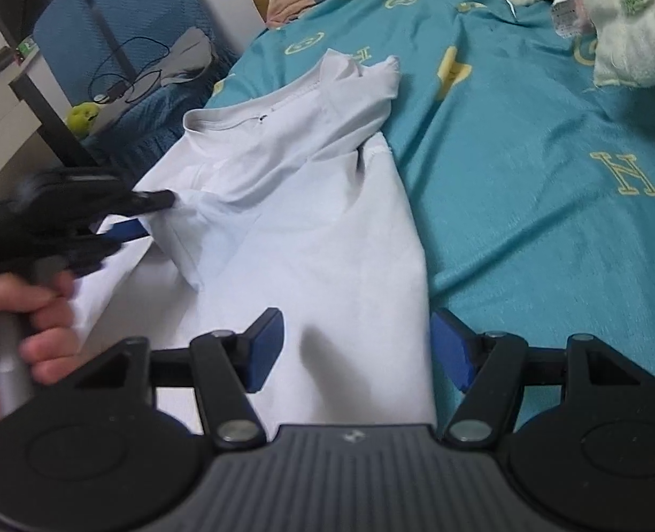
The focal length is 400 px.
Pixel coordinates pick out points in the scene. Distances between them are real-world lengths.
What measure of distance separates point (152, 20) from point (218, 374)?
136.9 centimetres

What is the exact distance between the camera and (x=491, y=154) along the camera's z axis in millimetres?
246

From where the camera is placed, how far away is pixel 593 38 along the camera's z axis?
11.22 inches

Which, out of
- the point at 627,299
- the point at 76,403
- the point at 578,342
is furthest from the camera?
the point at 627,299

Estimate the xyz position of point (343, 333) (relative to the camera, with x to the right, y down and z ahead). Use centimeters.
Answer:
(0.7, 3.1, 18.1)

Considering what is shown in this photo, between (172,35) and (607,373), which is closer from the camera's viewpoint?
(607,373)

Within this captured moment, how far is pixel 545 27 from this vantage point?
13.74 inches

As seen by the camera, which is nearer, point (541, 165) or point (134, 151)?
point (541, 165)

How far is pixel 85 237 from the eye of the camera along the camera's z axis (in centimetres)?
21.8

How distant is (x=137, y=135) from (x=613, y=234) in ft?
3.571

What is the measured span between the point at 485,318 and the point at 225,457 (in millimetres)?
156

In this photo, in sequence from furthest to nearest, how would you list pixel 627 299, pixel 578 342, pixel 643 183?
pixel 643 183 > pixel 627 299 > pixel 578 342

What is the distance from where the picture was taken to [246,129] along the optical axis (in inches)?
16.63

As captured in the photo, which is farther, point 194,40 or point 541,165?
point 194,40

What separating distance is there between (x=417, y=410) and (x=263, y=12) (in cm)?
105.9

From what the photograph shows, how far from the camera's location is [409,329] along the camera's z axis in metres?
0.170

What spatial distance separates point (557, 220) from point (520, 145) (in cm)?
7.4

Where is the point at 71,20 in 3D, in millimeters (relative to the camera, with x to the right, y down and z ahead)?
(-936, -824, 985)

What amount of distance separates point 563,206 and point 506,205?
35mm

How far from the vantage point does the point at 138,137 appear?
963mm

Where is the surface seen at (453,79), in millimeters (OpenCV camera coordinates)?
(111, -164, 312)

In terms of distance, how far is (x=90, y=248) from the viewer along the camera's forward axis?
22.1cm

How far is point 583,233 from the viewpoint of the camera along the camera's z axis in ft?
0.605
